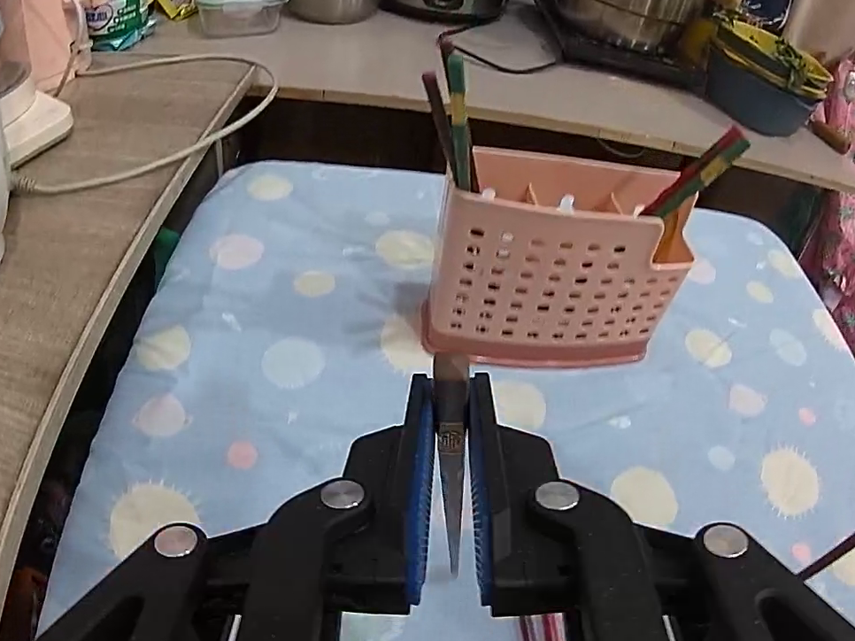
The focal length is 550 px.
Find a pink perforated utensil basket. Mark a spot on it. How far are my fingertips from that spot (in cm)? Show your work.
Where the fingertips would meet: at (449, 388), depth ≈ 13.1 cm
Pink perforated utensil basket: at (539, 281), depth ≈ 35.9 cm
Forward = object depth − fingertip depth = 35.9 − 13.1 = 22.8 cm
Right of the fingertips ≈ 5.9 cm
Down from the fingertips ≈ -1.1 cm
Straight-line distance = √(forward² + right² + down²) = √(22.8² + 5.9² + (-1.1)²) = 23.6 cm
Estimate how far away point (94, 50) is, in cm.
65.5
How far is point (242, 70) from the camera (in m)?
0.600
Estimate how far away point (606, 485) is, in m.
0.335
